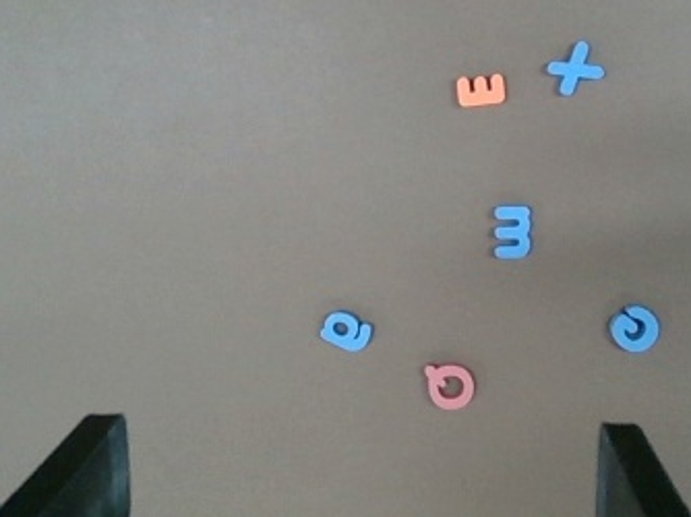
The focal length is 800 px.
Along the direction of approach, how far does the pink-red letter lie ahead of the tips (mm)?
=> 403 mm
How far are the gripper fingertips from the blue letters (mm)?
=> 409 mm
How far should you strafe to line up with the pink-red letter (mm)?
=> right by 35 mm
